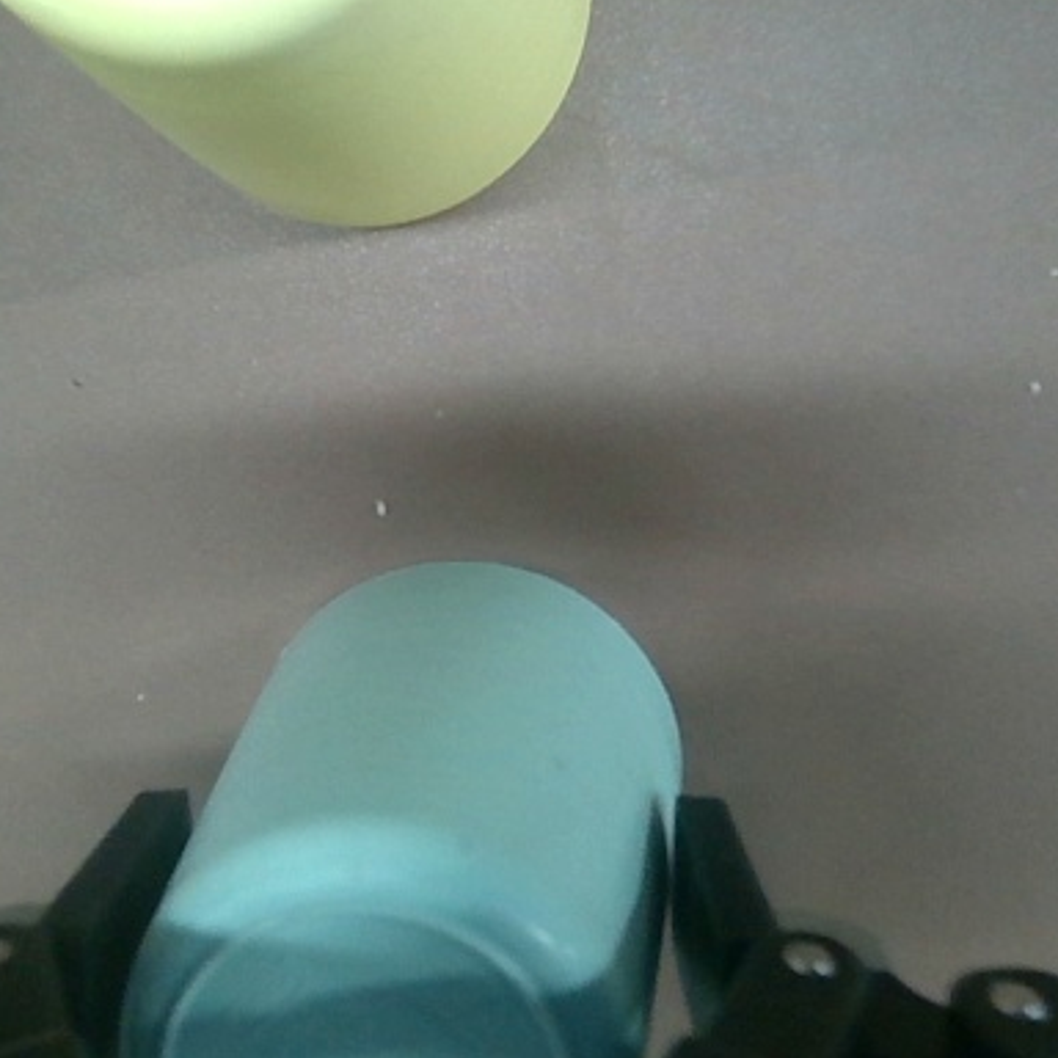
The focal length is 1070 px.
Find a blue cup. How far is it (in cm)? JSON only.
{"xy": [409, 921], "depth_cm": 10.6}
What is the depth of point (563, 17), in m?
0.153
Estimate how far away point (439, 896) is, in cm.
10.6
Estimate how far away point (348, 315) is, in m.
0.182
